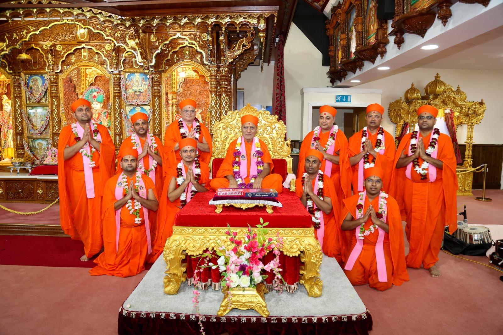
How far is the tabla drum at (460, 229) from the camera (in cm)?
513.7
